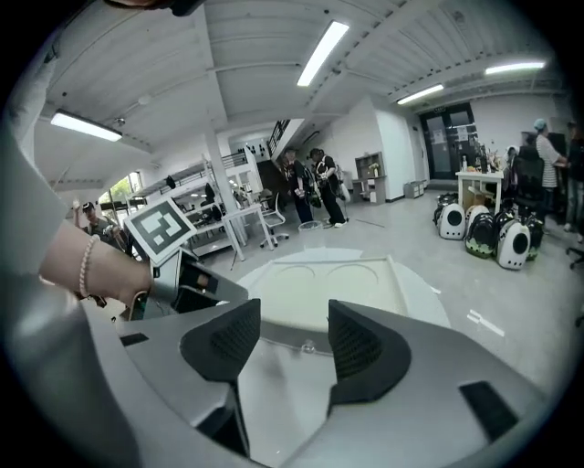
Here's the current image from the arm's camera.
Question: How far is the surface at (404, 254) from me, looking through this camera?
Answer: 1.25 m

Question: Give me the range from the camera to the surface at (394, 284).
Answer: 0.16 m

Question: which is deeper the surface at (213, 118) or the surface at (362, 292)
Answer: the surface at (213, 118)

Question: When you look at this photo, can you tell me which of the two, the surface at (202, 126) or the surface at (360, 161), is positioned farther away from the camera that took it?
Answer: the surface at (360, 161)

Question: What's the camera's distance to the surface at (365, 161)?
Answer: 3.20 m

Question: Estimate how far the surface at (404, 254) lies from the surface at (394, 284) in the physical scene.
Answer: 1.53 m

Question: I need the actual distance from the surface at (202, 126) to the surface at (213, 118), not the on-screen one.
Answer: 0.32 m

